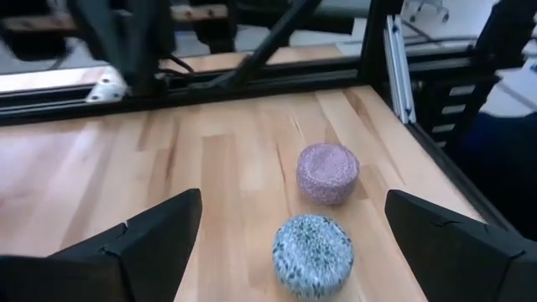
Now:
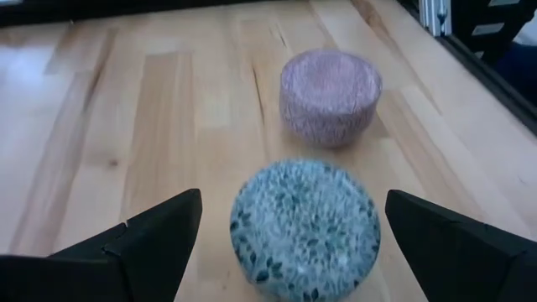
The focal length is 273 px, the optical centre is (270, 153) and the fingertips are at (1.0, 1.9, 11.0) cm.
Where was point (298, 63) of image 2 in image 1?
[308, 153]
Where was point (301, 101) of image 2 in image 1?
[310, 178]
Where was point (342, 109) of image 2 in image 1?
[334, 183]
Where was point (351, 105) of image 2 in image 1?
[340, 180]
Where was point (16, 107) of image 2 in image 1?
[121, 176]
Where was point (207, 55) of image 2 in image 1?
[244, 137]
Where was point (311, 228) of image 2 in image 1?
[316, 252]
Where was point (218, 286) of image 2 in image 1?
[262, 291]
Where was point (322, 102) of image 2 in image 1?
[323, 178]
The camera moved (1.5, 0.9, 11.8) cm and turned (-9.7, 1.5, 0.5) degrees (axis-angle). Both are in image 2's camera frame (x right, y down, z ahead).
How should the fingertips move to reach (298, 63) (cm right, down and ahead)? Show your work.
In image 1: (308, 153)
Lens distortion: small
Corrected for the turn = (308, 153) rotated by (9.7, -1.5, -0.5) degrees = (301, 106)
Disparity in y = 106 − 63 = 43 px
Pixels from centre = 106 − 153 = -47 px
Depth = (focal length × move down − pixels from centre × move ahead) ÷ disparity = (273 × 0.9 − (-47) × 11.8) ÷ 43 = (245.7 − (-554.6)) ÷ 43 = 800.3 ÷ 43 = 18.6 cm
Right of the camera = (x − centre x) × depth ÷ focal length = (298 − 270) × 18.6 ÷ 273 = 1.9 cm
Down from the camera = (y − centre y) × depth ÷ focal length = (63 − 153) × 18.6 ÷ 273 = -6.1 cm
From the fingertips = (right, down, depth) − fingertips = (1.9, -6.1, 18.6) − (1.0, 1.9, 11.0) = (0.9, -8.0, 7.6) cm
Is that point where the fingertips would close? no
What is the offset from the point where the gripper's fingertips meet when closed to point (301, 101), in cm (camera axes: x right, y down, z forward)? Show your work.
In image 1: (310, 178)
Lens distortion: small
Corrected for the turn = (310, 178) rotated by (9.7, -1.5, -0.5) degrees = (303, 131)
Disparity in y = 131 − 101 = 30 px
Pixels from centre = 131 − 153 = -22 px
Depth = (focal length × move down − pixels from centre × move ahead) ÷ disparity = (273 × 0.9 − (-22) × 11.8) ÷ 30 = (245.7 − (-259.6)) ÷ 30 = 505.3 ÷ 30 = 16.8 cm
Right of the camera = (x − centre x) × depth ÷ focal length = (301 − 270) × 16.8 ÷ 273 = 1.9 cm
Down from the camera = (y − centre y) × depth ÷ focal length = (101 − 153) × 16.8 ÷ 273 = -3.2 cm
From the fingertips = (right, down, depth) − fingertips = (1.9, -3.2, 16.8) − (1.0, 1.9, 11.0) = (0.9, -5.1, 5.8) cm
Is that point where the fingertips would close? no
